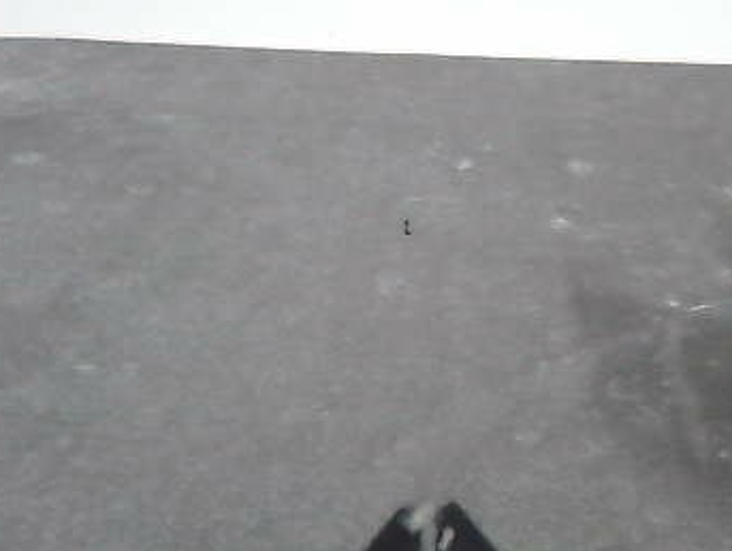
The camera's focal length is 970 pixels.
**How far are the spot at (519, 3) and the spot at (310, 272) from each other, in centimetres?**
Approx. 34.5 cm

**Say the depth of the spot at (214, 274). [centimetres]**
Approx. 43.0 cm

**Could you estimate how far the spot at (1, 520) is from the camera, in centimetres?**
Approx. 30.0 cm

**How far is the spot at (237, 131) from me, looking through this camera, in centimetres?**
Approx. 57.6 cm

